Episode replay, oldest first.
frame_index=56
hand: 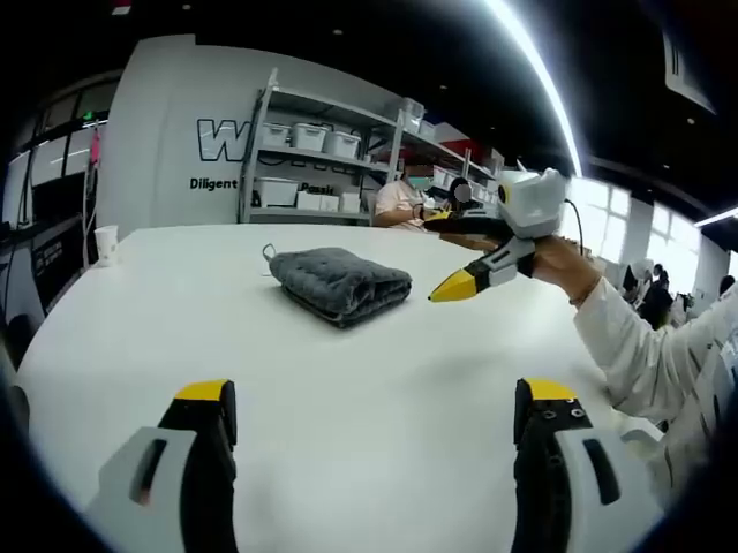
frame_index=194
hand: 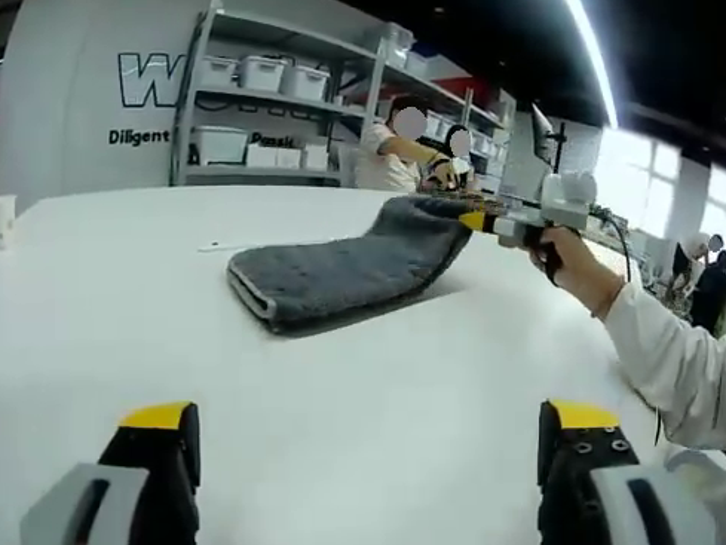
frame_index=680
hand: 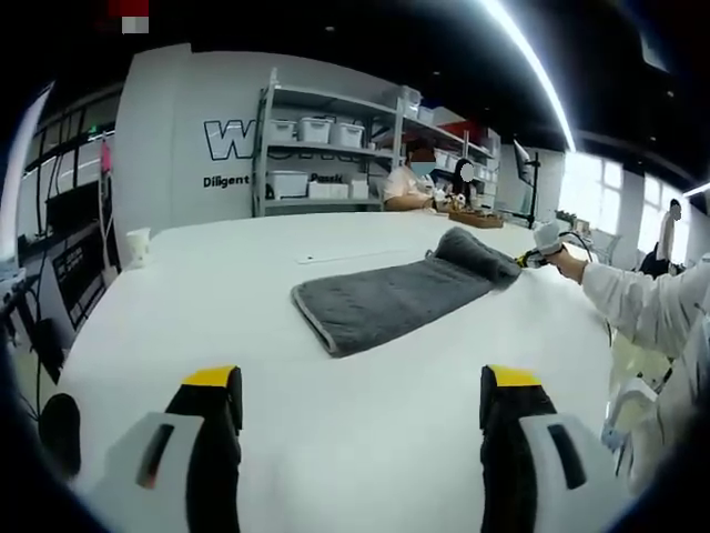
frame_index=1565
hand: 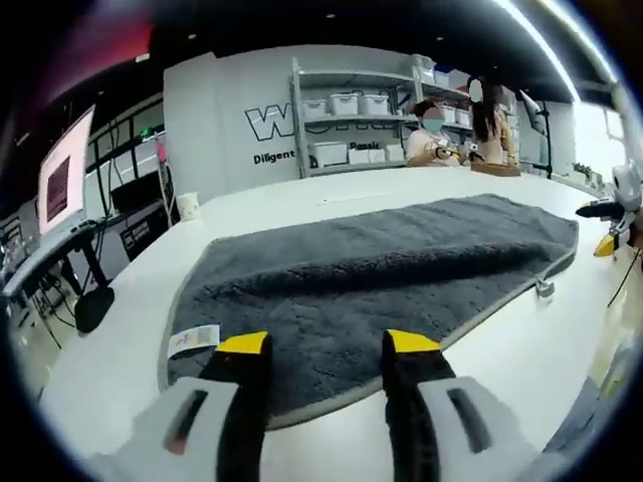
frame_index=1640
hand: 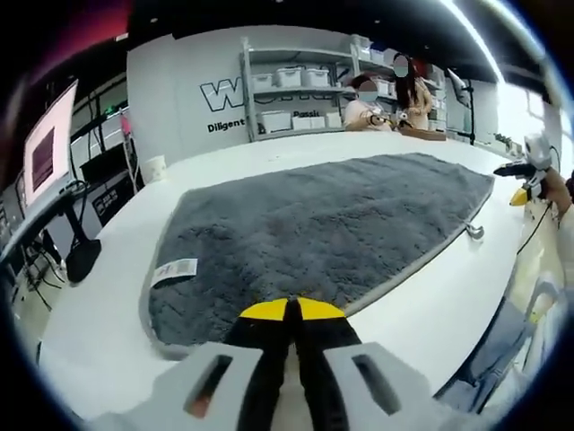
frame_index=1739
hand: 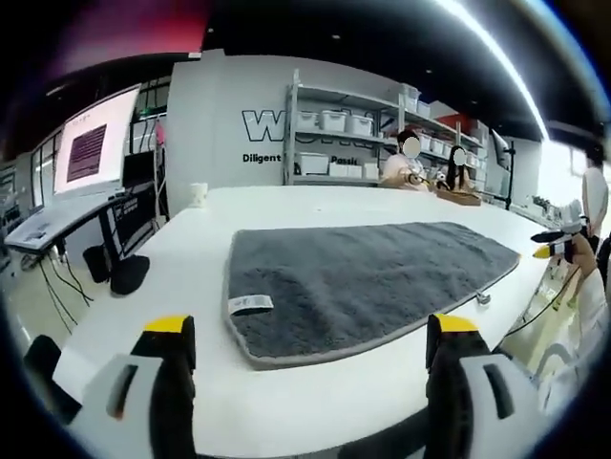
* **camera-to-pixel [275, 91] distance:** 92.6 inches.
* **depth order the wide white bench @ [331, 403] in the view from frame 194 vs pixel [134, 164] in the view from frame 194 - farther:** Pixel [134, 164] in the view from frame 194.
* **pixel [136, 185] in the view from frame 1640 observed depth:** 75.8 inches.
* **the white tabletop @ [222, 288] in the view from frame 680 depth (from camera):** 13.8 inches.
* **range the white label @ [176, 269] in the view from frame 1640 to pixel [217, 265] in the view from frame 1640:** 1.8 inches.
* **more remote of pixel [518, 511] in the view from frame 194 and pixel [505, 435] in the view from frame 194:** Pixel [505, 435] in the view from frame 194.
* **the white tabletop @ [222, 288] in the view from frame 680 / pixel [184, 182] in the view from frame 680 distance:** 93.9 inches.
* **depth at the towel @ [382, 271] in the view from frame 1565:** 7.5 inches.
